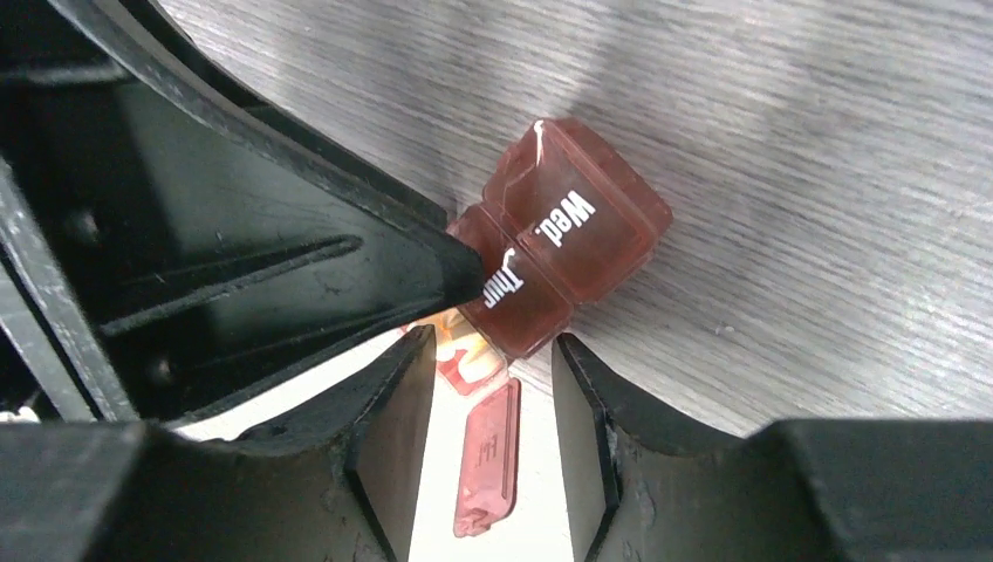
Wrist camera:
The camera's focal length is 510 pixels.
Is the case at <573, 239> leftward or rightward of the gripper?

Right

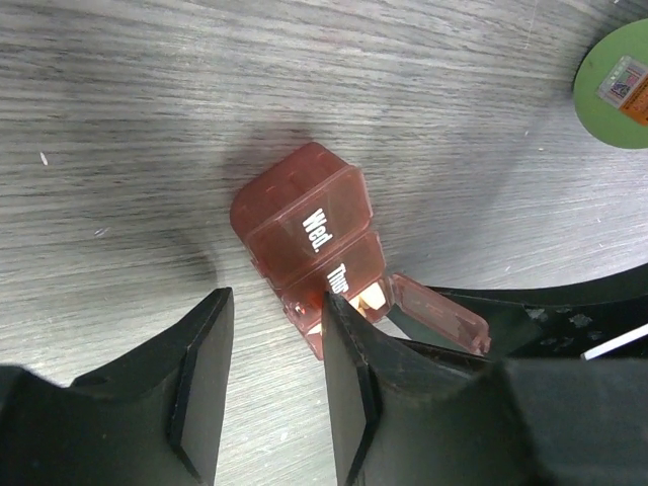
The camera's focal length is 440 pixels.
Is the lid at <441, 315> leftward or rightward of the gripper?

Right

